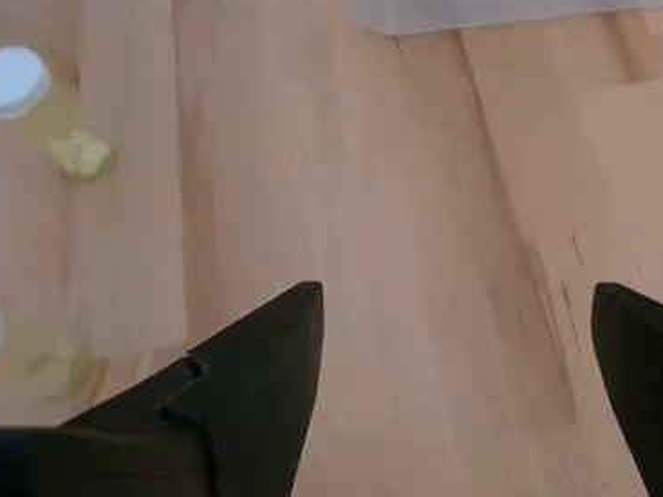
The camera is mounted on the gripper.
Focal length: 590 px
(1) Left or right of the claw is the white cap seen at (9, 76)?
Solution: left
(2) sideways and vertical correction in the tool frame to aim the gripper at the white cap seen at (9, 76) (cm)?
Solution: 15.4 cm left, then 2.6 cm up
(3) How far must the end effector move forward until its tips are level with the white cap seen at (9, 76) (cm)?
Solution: 11.4 cm
